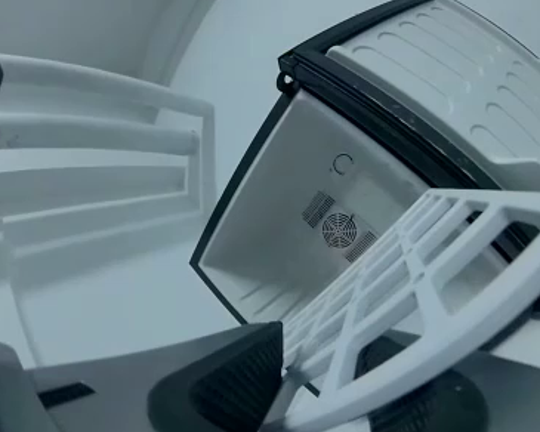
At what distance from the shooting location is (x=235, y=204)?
395 mm

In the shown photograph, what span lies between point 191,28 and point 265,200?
1.608m

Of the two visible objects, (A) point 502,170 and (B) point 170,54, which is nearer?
(A) point 502,170

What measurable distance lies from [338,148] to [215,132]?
86.8 cm

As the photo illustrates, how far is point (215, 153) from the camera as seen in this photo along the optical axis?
1.182 metres

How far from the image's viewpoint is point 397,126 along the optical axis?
19.7cm

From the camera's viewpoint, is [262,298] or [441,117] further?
[262,298]

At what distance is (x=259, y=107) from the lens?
953 mm

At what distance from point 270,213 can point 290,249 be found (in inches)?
5.14

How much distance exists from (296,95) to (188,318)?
0.834m

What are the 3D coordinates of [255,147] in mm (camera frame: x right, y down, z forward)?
(-25, -108, 348)

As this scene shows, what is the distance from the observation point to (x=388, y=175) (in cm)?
41.3

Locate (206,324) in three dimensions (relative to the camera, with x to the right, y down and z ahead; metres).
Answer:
(-0.257, 0.416, 0.824)

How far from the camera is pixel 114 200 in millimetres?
1081

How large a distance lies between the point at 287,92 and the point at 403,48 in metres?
0.180

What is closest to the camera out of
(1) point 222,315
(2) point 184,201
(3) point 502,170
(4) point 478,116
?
(3) point 502,170

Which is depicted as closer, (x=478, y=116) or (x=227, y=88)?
(x=478, y=116)

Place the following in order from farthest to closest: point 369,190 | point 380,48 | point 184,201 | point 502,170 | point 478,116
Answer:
point 184,201 → point 369,190 → point 380,48 → point 478,116 → point 502,170

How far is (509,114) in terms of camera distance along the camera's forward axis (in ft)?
0.585

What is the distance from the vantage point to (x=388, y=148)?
24.1 centimetres

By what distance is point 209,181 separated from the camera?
1242mm

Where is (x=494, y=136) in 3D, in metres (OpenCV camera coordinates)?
(0.266, -0.101, 0.177)

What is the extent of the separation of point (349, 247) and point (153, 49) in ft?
7.392
